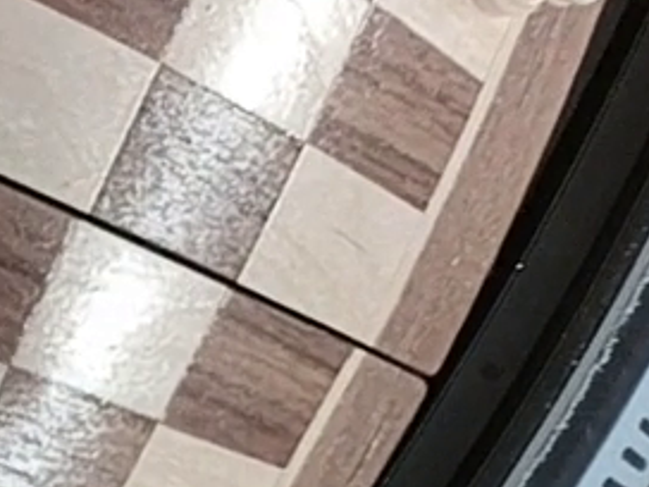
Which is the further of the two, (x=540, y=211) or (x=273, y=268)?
(x=540, y=211)

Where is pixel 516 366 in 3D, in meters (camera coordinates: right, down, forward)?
(0.053, 0.032, 0.221)

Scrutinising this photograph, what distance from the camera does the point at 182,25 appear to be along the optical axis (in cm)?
13.4

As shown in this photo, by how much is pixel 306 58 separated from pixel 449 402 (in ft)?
0.345

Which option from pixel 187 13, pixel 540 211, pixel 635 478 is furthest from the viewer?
pixel 635 478

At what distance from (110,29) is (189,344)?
0.058m

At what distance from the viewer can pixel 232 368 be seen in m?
0.152

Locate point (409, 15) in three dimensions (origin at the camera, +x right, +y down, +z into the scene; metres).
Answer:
(0.017, -0.043, 0.154)

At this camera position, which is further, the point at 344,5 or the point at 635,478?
the point at 635,478

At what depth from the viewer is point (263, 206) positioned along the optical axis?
0.147 meters

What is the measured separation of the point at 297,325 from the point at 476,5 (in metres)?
0.073

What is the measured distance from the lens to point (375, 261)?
162mm

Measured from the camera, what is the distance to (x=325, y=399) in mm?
163

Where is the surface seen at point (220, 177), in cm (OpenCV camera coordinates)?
(-1.8, -1.1, 14.3)

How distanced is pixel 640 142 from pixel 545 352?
2.59 inches

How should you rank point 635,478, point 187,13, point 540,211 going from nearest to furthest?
point 187,13
point 540,211
point 635,478

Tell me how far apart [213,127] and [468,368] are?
10.6 cm

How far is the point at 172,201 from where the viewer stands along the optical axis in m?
0.139

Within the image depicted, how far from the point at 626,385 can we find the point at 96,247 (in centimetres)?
17.7

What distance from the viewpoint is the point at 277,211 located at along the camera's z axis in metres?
0.149

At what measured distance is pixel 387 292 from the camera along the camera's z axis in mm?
165

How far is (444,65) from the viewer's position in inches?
6.30
